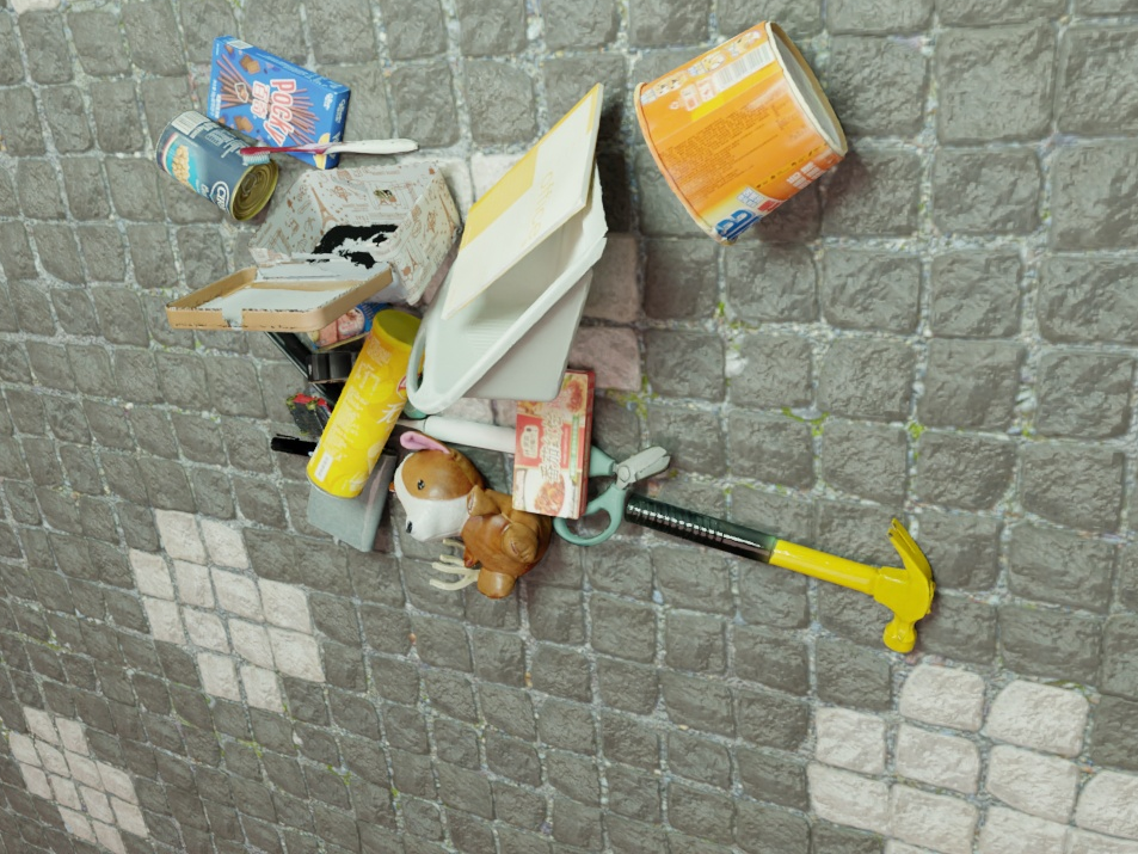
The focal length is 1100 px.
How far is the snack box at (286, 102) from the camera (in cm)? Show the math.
Opposite edges: (210, 72), (344, 131)
Real span across the line of sight ≈ 15.1 cm
Span in the image = √((344 - 210)² + (131 - 72)²) = 146 px
Distance from the camera = focal length · real span / span in the image = 1100 · 15.1 / 146 = 113.8 cm
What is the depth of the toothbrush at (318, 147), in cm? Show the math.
Opposite edges: (240, 148), (418, 147)
Real span across the line of sight ≈ 18.0 cm
Span in the image = √((418 - 240)² + (148 - 147)²) = 178 px
Distance from the camera = focal length · real span / span in the image = 1100 · 18.0 / 178 = 111.2 cm
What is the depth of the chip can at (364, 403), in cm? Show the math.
Opposite edges: (411, 313), (328, 494)
Real span across the line of sight ≈ 21.5 cm
Span in the image = √((411 - 328)² + (494 - 313)²) = 199 px
Distance from the camera = focal length · real span / span in the image = 1100 · 21.5 / 199 = 118.8 cm
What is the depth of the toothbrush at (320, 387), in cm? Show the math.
Opposite edges: (299, 336), (299, 456)
Real span across the line of sight ≈ 13.8 cm
Span in the image = 456 - 336 = 120 px
Distance from the camera = focal length · real span / span in the image = 1100 · 13.8 / 120 = 126.5 cm
